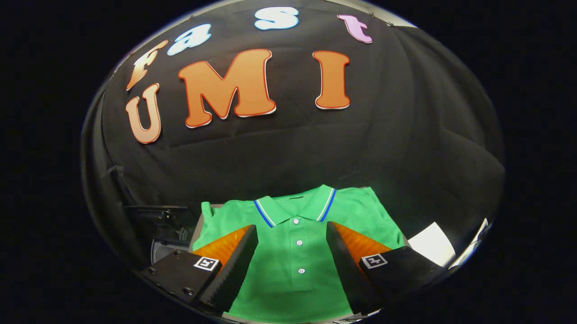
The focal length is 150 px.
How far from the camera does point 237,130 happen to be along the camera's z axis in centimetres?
55.4

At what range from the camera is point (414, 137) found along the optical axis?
0.64m

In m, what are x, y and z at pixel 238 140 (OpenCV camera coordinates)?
(-0.230, -0.118, 0.577)

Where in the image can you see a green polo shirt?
(297,270)

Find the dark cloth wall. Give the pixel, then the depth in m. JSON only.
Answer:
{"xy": [288, 153], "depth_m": 0.642}

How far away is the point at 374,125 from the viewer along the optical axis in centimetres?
61.4

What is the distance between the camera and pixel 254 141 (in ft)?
1.94

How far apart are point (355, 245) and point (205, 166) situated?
2.285 ft

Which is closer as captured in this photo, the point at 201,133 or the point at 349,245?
the point at 349,245

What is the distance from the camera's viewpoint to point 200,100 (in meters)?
0.44

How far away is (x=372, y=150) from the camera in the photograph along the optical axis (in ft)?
2.25

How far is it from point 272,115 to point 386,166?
736 mm

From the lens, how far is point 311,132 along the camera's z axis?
60.5 centimetres

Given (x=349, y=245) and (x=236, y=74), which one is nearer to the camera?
(x=349, y=245)

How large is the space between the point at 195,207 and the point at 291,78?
37.20 inches

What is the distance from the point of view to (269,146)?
61.3 cm

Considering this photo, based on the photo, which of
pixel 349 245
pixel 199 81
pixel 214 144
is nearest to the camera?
pixel 349 245

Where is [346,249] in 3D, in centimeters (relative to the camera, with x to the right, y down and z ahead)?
(4.3, 7.7, 8.9)

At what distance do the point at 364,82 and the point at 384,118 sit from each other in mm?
237

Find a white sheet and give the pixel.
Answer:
(432, 245)
